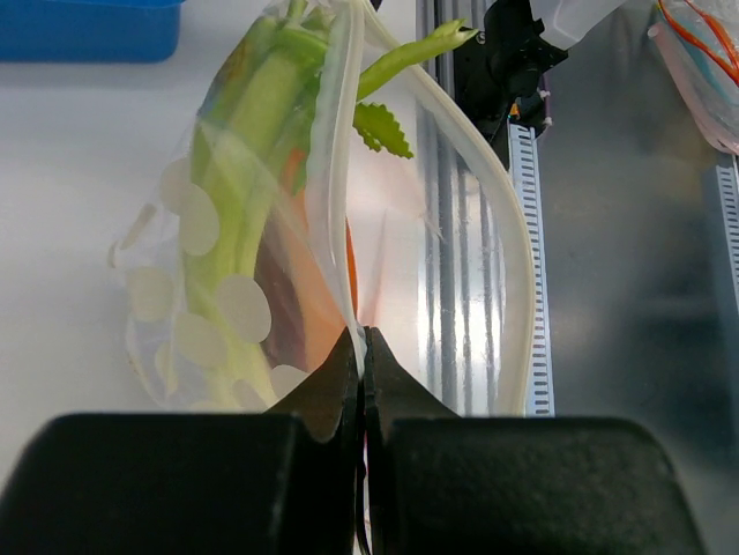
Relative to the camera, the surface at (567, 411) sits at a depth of 53.7 centimeters.
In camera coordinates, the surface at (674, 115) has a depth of 68.9 centimeters.
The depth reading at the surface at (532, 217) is 57.4 centimeters.
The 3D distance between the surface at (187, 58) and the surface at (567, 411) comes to 59.1 centimeters.
